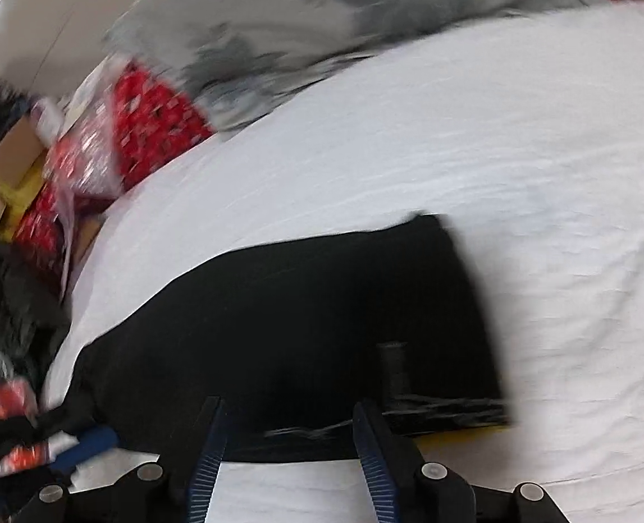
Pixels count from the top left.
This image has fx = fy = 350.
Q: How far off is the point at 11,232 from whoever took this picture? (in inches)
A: 30.4 in
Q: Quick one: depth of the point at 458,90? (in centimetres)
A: 25.4 cm
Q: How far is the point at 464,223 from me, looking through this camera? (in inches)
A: 7.5 in
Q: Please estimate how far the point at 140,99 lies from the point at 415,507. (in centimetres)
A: 70.4 cm
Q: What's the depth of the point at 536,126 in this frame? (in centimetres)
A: 19.5 cm
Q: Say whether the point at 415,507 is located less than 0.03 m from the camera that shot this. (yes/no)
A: no
